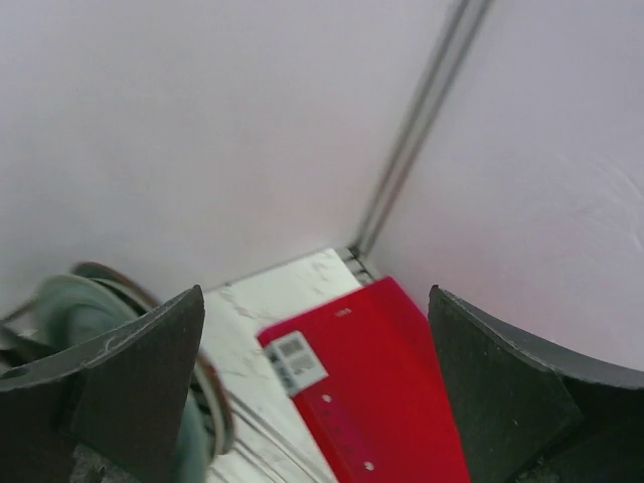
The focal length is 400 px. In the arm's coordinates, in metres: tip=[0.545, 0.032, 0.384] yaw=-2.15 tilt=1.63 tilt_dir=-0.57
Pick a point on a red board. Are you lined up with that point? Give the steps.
Red board: at (377, 401)
Going straight down, the gripper lands: below the image
Offset right in the image ≈ 0.145 m
Offset up in the image ≈ 0.108 m
Image right, in the arm's axes = (cos(yaw), sin(yaw)) = (cos(-2.15), sin(-2.15)) = (-0.547, -0.837)
Image up, in the arm's axes = (-sin(yaw), cos(yaw)) = (0.837, -0.547)
Move = offset right × image right + offset up × image up = 0.145 × (-0.547, -0.837) + 0.108 × (0.837, -0.547) = (0.011, -0.180) m
Goal = tip + move = (0.545, 0.032) + (0.011, -0.180) = (0.556, -0.148) m
Distance to move = √(0.011² + (-0.180)²) = 0.180 m
Lined up (within 0.02 m)? 0.180 ≥ 0.02, so no
